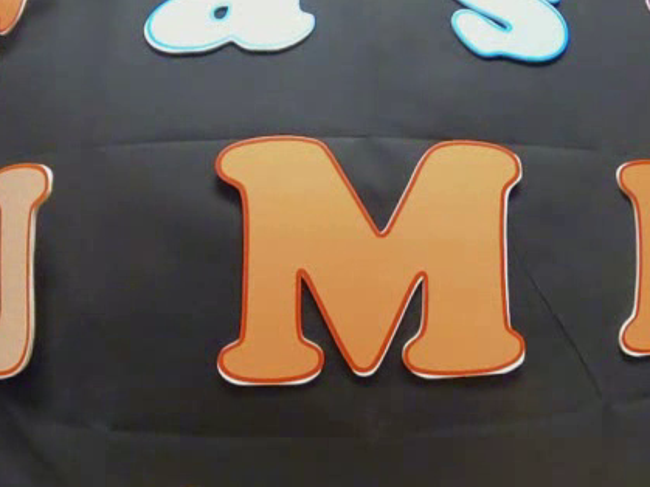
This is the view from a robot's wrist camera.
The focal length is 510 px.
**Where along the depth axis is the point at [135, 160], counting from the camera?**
58.2 centimetres

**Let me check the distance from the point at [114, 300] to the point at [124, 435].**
19.5 centimetres

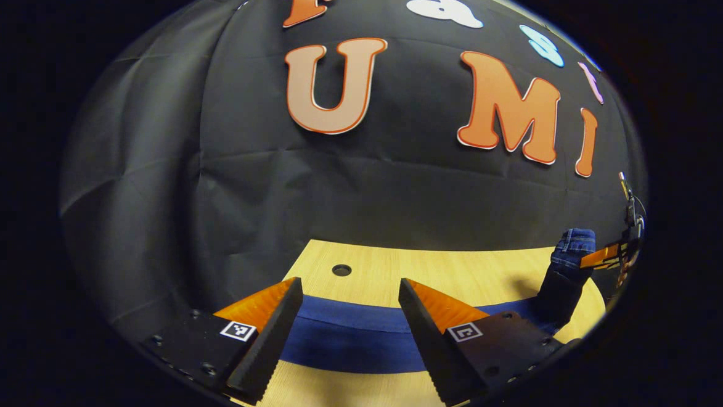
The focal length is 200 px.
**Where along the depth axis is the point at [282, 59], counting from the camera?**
39.9 centimetres

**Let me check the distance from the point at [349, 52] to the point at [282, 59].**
21.5 centimetres

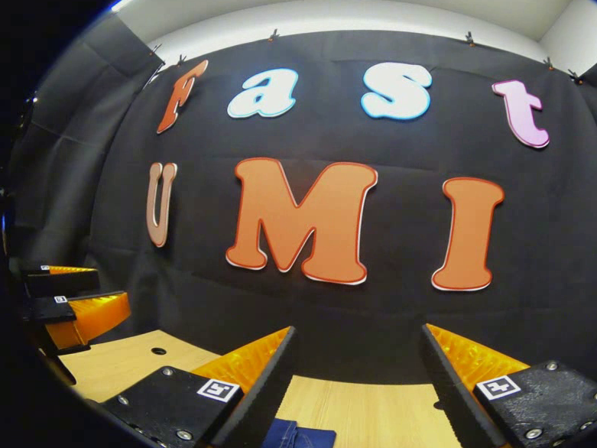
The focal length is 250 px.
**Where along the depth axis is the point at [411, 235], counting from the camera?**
48.1 centimetres

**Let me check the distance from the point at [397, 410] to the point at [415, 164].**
67.6 centimetres

